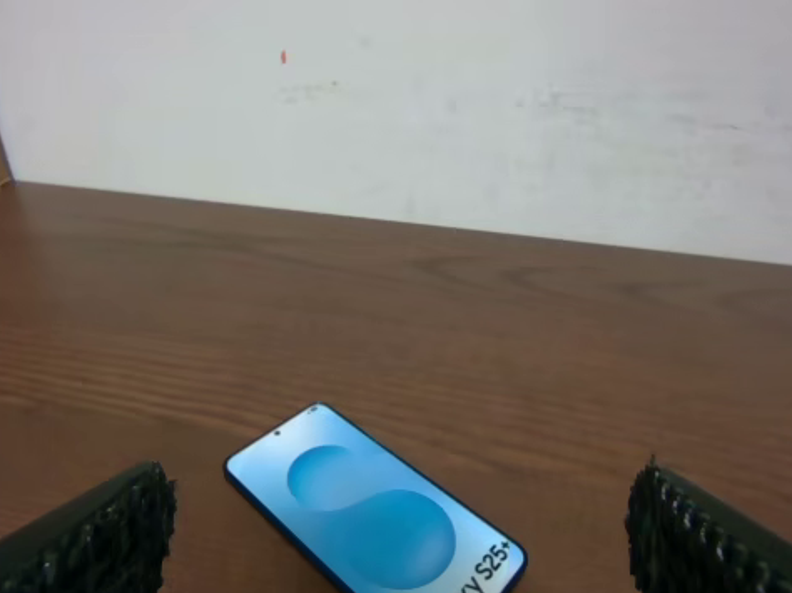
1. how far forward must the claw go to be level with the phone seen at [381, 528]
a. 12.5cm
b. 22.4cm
a.
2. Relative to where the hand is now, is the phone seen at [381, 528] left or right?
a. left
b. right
a.
